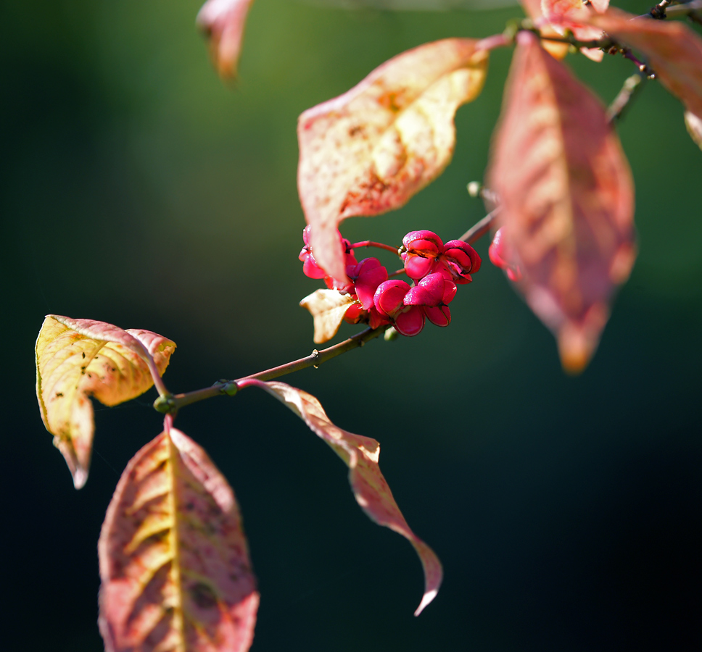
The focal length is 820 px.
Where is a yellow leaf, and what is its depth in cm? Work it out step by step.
Position in the image: (382, 138)
Edges: (310, 243), (469, 38)
Size in pixels = sqrt((469 - 310)^2 + (243 - 38)^2) = 259 px
Real size: about 4.9 cm
Depth = focal length * real size / size in pixels = 820 * 4.9 / 259 = 15.5 cm
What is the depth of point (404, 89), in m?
0.152
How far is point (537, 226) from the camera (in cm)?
11.7
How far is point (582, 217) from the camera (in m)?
0.118
